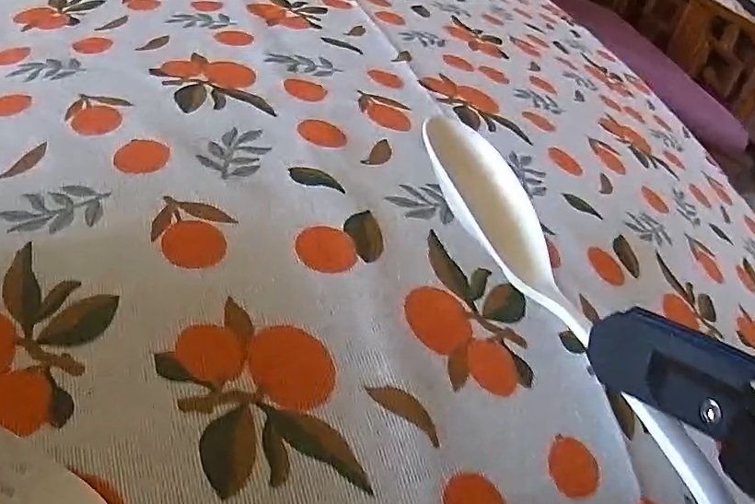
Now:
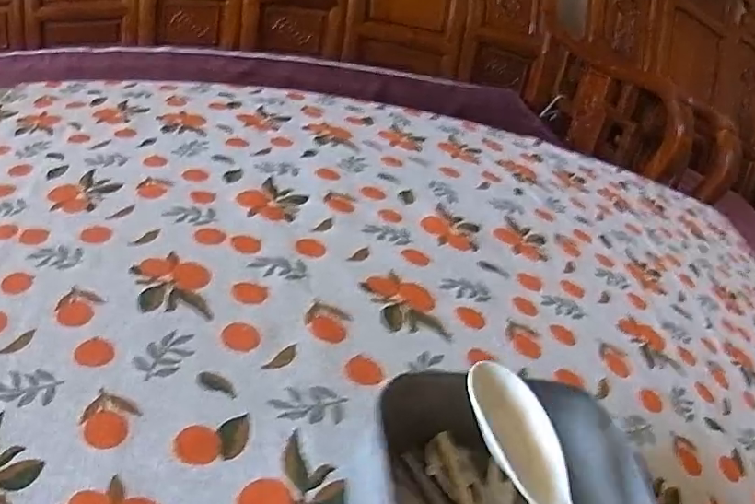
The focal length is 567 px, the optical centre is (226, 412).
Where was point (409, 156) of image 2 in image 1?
out of view
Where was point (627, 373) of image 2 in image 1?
[111, 126]
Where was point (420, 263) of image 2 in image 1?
out of view
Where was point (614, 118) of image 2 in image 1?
out of view
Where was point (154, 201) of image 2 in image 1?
out of view
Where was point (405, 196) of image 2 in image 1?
out of view
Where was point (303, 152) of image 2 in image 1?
out of view
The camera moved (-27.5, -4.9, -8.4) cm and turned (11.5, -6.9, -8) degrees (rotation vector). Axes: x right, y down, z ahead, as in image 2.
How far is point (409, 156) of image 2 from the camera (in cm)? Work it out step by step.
In image 1: out of view, so can't triangulate
Estimated depth ≈ 47.5 cm
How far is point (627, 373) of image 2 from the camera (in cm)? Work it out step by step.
In image 1: (111, 126)
Lens distortion: too large to triangulate
Estimated depth ≈ 31.0 cm
